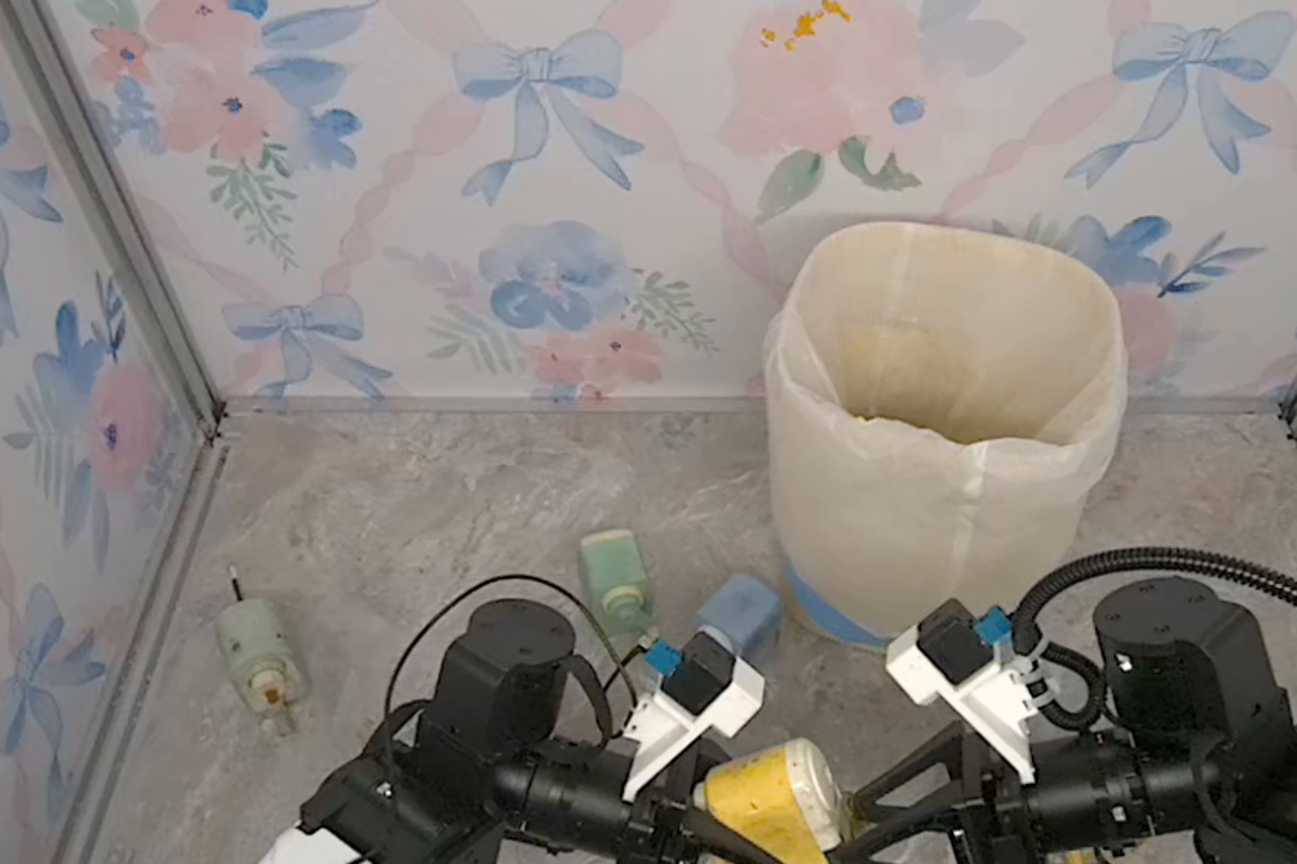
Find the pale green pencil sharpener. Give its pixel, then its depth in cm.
(264, 663), 94.3 cm
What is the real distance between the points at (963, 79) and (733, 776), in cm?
66.6
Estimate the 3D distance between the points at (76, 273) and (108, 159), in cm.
11.2
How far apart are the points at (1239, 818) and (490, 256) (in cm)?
84.4
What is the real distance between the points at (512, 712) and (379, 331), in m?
0.727
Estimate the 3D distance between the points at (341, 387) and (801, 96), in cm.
58.2
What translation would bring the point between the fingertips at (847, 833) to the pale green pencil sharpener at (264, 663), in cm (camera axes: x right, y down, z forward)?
-43.5, -5.6, 31.2
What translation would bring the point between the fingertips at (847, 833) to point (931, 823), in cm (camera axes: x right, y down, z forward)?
3.4, -2.0, -5.5
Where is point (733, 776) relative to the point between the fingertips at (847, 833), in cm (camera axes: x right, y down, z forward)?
-6.3, -3.3, -1.0
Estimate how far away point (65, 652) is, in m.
1.011
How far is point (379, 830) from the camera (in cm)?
55.1
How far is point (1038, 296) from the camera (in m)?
0.937
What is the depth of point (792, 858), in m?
0.614
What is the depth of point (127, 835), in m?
0.936
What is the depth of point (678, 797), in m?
0.618
